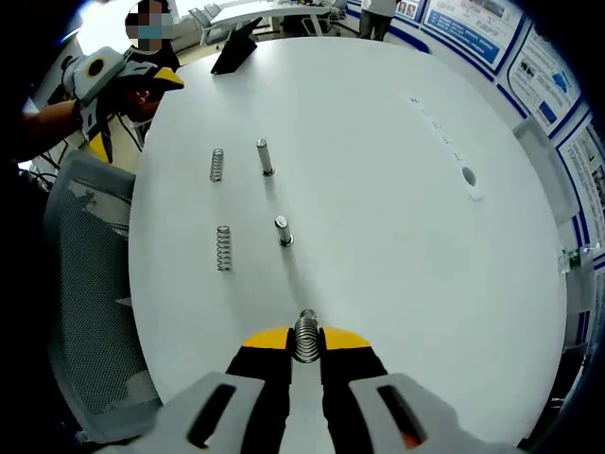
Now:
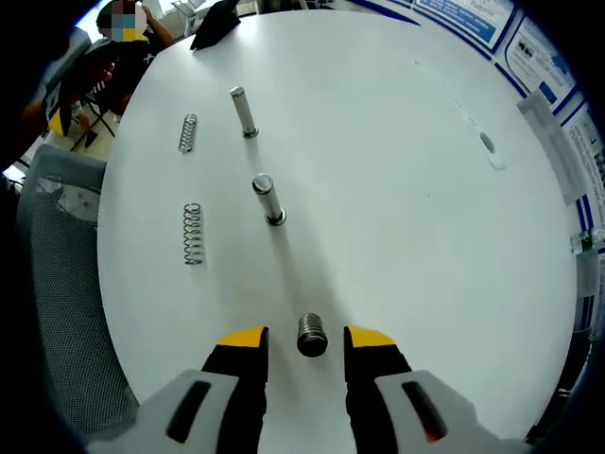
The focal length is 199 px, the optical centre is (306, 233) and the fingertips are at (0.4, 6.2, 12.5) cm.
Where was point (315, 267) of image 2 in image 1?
[314, 280]
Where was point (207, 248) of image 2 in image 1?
[233, 260]
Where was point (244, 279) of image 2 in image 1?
[262, 285]
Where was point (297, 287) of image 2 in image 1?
[303, 297]
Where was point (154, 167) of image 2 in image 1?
[186, 190]
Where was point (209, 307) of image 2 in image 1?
[234, 306]
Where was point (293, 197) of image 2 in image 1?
[299, 226]
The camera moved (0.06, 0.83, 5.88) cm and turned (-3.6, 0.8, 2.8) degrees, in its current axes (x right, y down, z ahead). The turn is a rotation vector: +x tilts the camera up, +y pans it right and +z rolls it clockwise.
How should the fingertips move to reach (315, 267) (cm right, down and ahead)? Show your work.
Same point in image 1: (314, 280)
Lens distortion: small
With the camera's turn undone = (314, 280) rotated by (3.6, -0.8, -2.8) degrees = (313, 267)
Parallax in x = 313 - 315 = -2 px, too small to triangulate
Estimated depth ≈ 15.0 cm
Right of the camera = (x - centre x) · depth / focal length = (315 - 306) · 15.0 / 199 = 0.7 cm
Down from the camera = (y - centre y) · depth / focal length = (267 - 233) · 15.0 / 199 = 2.6 cm
From the fingertips = (right, down, depth) - fingertips = (0.7, 2.6, 15.0) - (0.4, 6.2, 12.5) = (0.3, -3.6, 2.5) cm
Would the fingertips close on that exact spot? no
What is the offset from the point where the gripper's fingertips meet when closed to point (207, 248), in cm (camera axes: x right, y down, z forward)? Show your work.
Same point in image 1: (233, 260)
Lens distortion: too large to triangulate
Estimated depth ≈ 15.2 cm
Right of the camera ≈ -8.3 cm
Down from the camera ≈ 1.3 cm
From the fingertips = (right, down, depth) - fingertips = (-8.3, 1.3, 15.2) - (0.4, 6.2, 12.5) = (-8.7, -4.9, 2.7) cm
Would the fingertips close on that exact spot? no
